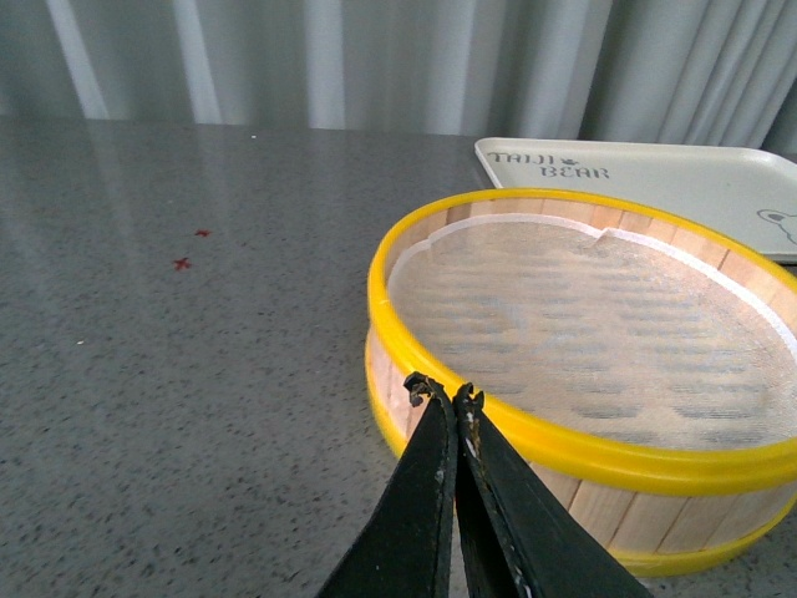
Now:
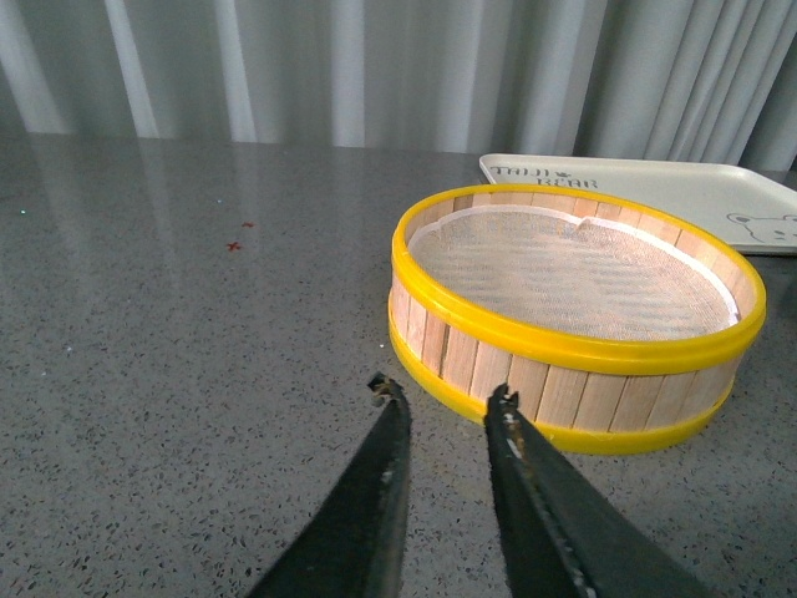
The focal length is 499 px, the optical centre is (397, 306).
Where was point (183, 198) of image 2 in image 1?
[130, 198]
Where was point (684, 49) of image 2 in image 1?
[709, 15]
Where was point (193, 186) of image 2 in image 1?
[144, 181]
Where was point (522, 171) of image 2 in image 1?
[523, 158]
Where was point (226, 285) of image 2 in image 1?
[167, 320]
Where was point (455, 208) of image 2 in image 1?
[448, 220]
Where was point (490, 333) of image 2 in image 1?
hidden
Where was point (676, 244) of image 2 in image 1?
[721, 268]
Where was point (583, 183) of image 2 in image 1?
[593, 173]
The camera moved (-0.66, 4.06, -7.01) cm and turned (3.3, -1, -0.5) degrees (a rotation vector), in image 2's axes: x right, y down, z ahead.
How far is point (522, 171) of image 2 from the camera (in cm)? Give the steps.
In image 1: (523, 158)
Lens distortion: small
Corrected for the turn = (523, 158) rotated by (-3.3, 1, 0.5) degrees = (531, 189)
Disparity in y = 189 - 171 = 18 px
Pixels from centre = 189 - 306 = -117 px
Depth = (focal length · move down - pixels from centre · move ahead) / disparity = (499 · 4.06 - (-117) · (-7.01)) / 18 = (2025.94 - 820.17) / 18 = 1205.77 / 18 = 67.0 cm
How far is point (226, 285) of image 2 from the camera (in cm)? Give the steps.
In image 1: (167, 320)
Lens distortion: small
Corrected for the turn = (167, 320) rotated by (-3.3, 1, 0.5) degrees = (177, 347)
Disparity in y = 347 - 285 = 62 px
Pixels from centre = 347 - 306 = 41 px
Depth = (focal length · move down - pixels from centre · move ahead) / disparity = (499 · 4.06 - 41 · (-7.01)) / 62 = (2025.94 - (-287.41)) / 62 = 2313.35 / 62 = 37.3 cm
